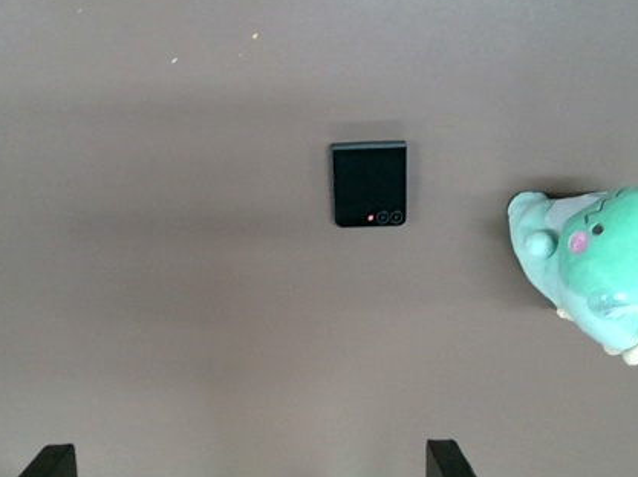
Input: Does the camera see the surface at (628, 454) from a shorter distance than the surface at (534, 138)? Answer yes or no.
Output: no
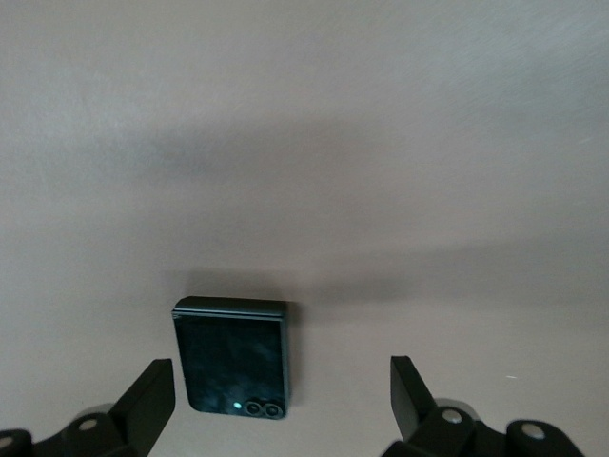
Input: Does the camera see the surface at (279, 35) from a shorter distance than the surface at (24, 188)? Answer yes or no.
Output: yes
